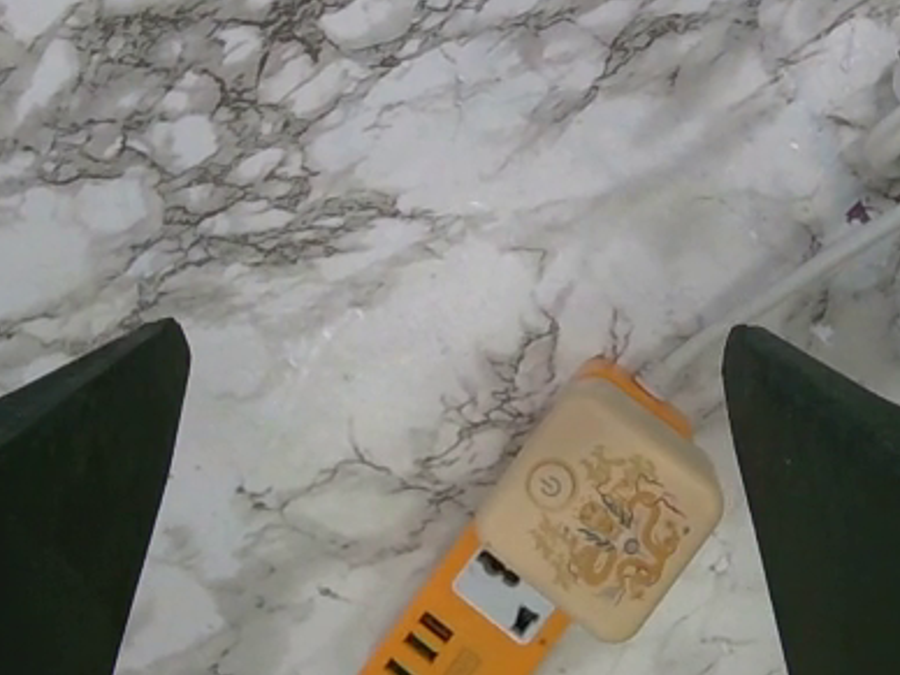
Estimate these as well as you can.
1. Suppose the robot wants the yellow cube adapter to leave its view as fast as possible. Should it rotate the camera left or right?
left
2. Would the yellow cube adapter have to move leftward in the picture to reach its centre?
yes
